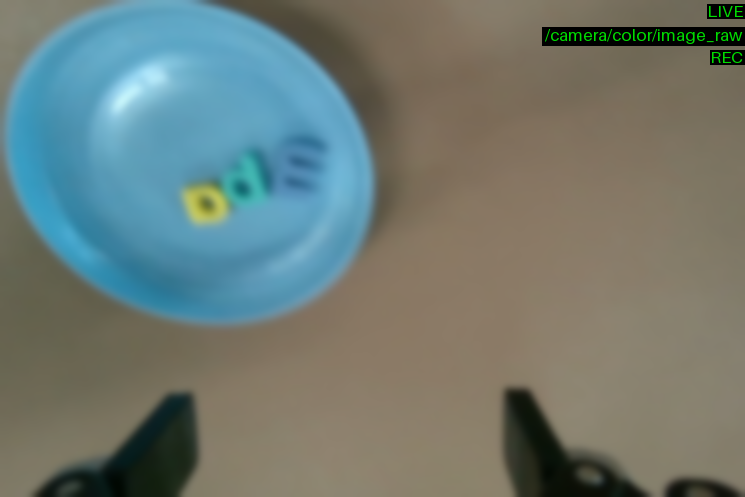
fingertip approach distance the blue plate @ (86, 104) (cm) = 12.8
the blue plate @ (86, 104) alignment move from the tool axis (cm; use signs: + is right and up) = -15.3, 10.6
